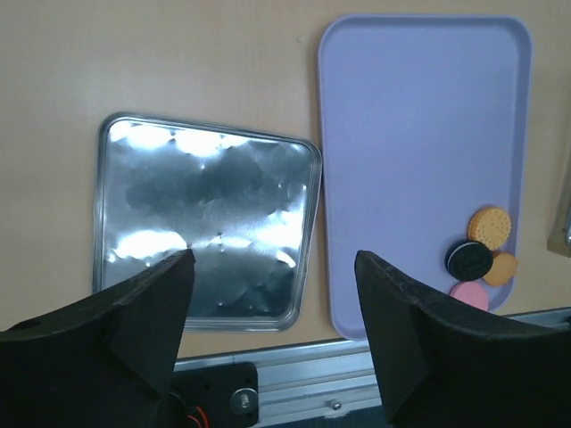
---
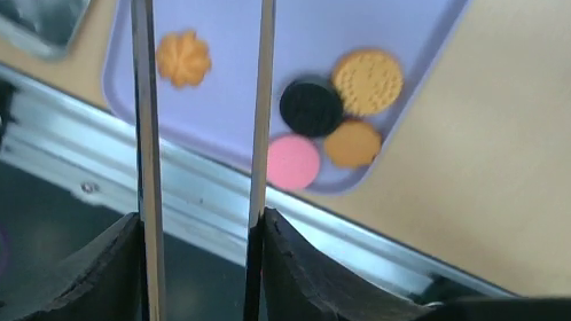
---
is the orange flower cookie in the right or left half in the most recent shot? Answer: left
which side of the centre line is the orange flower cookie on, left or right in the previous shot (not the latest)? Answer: right
